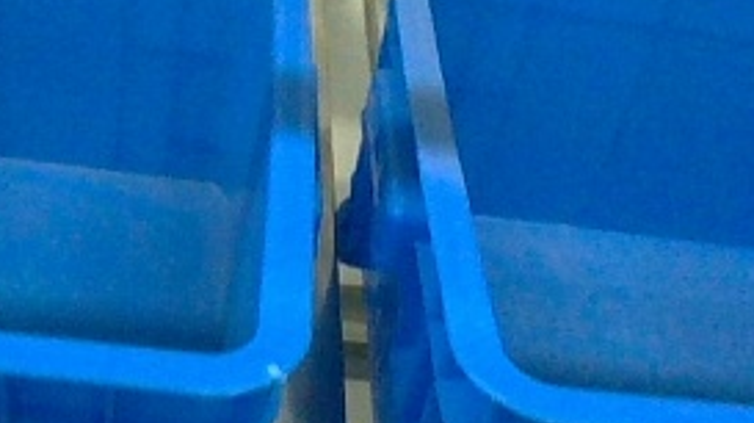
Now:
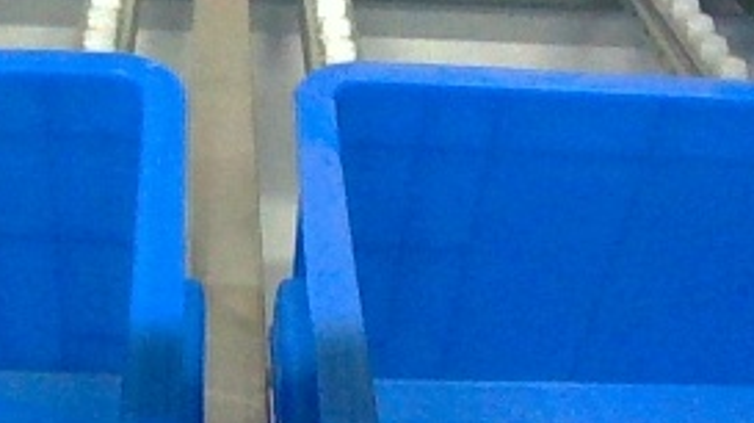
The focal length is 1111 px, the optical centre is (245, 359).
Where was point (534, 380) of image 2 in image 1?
[550, 221]
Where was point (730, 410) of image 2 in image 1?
[709, 260]
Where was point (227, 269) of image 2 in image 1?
hidden
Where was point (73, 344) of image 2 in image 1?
[178, 151]
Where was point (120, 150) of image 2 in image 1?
out of view
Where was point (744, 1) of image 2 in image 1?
out of view
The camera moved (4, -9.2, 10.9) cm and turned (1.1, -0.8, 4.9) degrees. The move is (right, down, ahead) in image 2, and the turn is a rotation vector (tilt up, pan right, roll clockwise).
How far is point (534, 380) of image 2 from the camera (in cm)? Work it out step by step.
In image 1: (550, 221)
Lens distortion: small
Without the rotation = (550, 221) rotated by (-1.1, 0.8, -4.9) degrees = (554, 216)
Shift in y = 216 - 380 = -164 px
Pixels from centre = 216 - 359 = -143 px
Depth = (focal length · move down - pixels from centre · move ahead) / shift = (1111 · (-9.2) - (-143) · 10.9) / (-164) = (-10221.2 - (-1558.7)) / (-164) = -8662.5 / (-164) = 52.8 cm
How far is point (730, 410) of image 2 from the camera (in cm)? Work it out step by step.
In image 1: (709, 260)
Lens distortion: small
Without the rotation = (709, 260) rotated by (-1.1, 0.8, -4.9) degrees = (717, 241)
Shift in y = 241 - 410 = -169 px
Pixels from centre = 241 - 359 = -118 px
Depth = (focal length · move down - pixels from centre · move ahead) / shift = (1111 · (-9.2) - (-118) · 10.9) / (-169) = (-10221.2 - (-1286.2)) / (-169) = -8935 / (-169) = 52.9 cm
